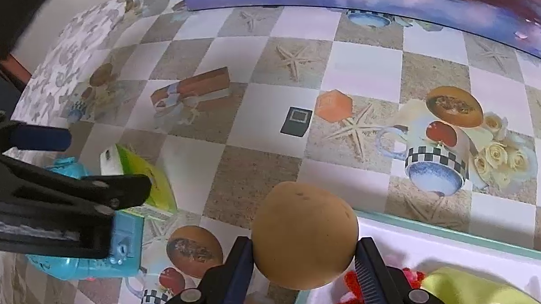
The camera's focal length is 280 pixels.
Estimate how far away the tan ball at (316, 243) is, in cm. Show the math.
True size ≈ 4.6 cm
Endpoints: (254, 218), (351, 258)
Size in pixels = √((351 - 254)² + (258 - 218)²) = 105 px
Depth = focal length · true size / size in pixels = 280 · 4.6 / 105 = 12.3 cm
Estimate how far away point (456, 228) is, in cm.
17.2
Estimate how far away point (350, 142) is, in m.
0.206
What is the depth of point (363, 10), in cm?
25.2
